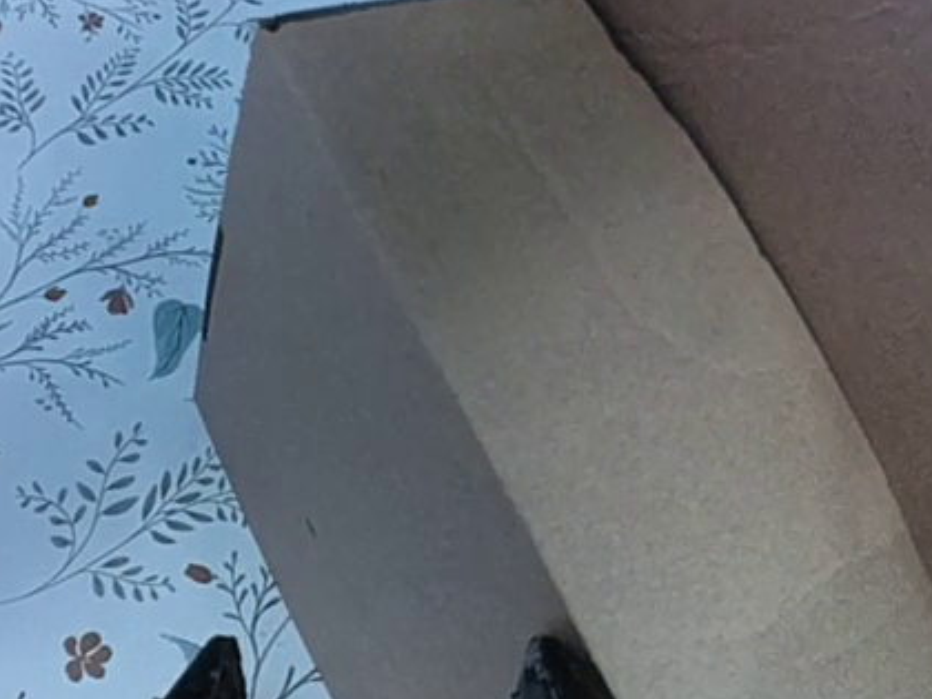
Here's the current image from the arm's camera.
<question>sideways move needed to align with the box @ (x=611, y=320)? Give it in inches.</question>
<answer>Right: 1.3 inches</answer>
<question>In the approach direction, what's the distance between the fingertips and the box @ (x=611, y=320)? Give it in inches.</question>
<answer>1.2 inches</answer>
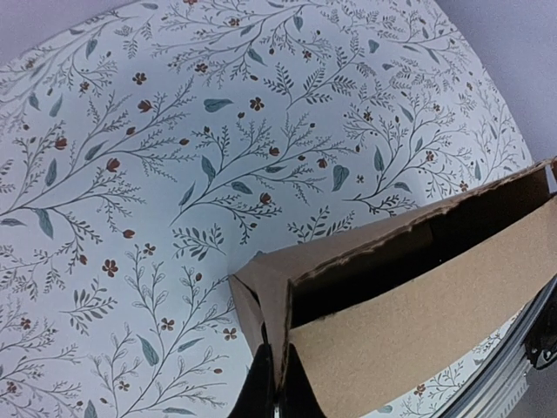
<question>sideways move needed to align with the box @ (x=409, y=297)? Give it in inches.</question>
<answer>Right: 2.3 inches</answer>
<question>In the approach direction, what's the distance between the fingertips and the box @ (x=409, y=297)? Give it in inches.</question>
<answer>1.1 inches</answer>
